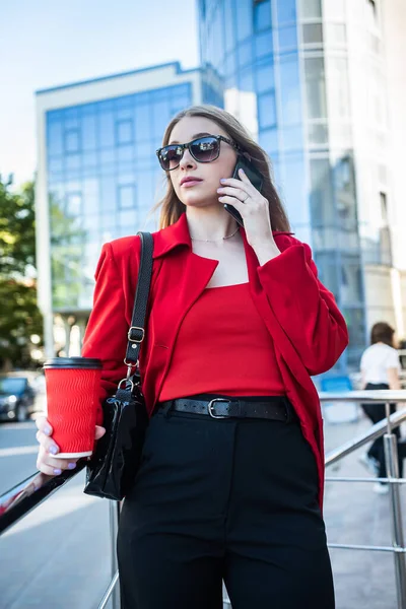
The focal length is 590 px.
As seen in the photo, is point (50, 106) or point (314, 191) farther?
point (50, 106)

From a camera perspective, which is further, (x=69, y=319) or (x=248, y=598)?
(x=69, y=319)

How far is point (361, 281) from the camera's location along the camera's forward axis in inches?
603

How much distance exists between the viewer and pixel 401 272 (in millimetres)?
16188

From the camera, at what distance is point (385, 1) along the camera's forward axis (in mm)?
13695

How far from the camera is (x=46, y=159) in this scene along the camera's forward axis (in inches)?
974

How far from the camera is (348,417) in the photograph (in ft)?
32.1

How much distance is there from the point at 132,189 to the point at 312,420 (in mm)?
23041

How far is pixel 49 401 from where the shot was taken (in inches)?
44.9

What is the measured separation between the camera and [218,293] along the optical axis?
1426mm

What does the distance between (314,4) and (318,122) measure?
2832mm

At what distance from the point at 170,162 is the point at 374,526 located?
13.2 ft

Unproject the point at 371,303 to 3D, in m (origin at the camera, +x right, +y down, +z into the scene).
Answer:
(4.43, -0.01, 15.48)

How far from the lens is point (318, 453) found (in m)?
1.39

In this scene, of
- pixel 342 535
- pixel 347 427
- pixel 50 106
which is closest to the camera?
pixel 342 535

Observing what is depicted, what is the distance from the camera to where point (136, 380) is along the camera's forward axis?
137cm

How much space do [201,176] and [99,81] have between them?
79.2ft

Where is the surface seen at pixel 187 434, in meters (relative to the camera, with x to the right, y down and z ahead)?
(-0.03, 0.29, 1.29)

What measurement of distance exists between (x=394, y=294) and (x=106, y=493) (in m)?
15.8

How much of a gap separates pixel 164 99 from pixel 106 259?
22.9 metres

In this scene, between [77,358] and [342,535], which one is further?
[342,535]

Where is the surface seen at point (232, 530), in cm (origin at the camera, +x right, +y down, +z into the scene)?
(6, 48, 126)

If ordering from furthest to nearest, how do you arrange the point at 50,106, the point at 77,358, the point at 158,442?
the point at 50,106 > the point at 158,442 > the point at 77,358
